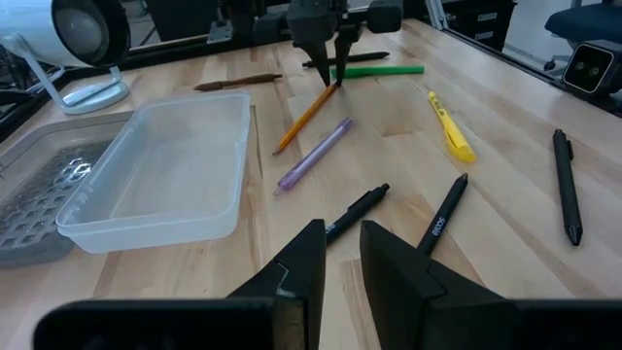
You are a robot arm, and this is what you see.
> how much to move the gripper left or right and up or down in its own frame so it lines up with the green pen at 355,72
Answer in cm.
right 5.3; up 4.3
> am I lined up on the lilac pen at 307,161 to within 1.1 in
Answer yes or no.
no
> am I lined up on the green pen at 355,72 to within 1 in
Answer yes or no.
no
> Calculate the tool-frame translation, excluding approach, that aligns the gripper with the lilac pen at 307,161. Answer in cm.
left 1.7; down 3.9
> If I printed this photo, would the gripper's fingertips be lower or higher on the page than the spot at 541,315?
higher
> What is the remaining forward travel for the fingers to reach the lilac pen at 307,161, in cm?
21.0
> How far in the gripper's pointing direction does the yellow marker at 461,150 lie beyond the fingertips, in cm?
20.0
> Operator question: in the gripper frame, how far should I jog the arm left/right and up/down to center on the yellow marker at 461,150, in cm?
right 13.2; down 2.3
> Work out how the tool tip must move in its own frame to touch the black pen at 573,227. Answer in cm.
right 17.7; down 5.5; forward 10.3
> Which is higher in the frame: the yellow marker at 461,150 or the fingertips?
the yellow marker at 461,150
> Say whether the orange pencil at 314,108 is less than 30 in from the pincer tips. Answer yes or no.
yes
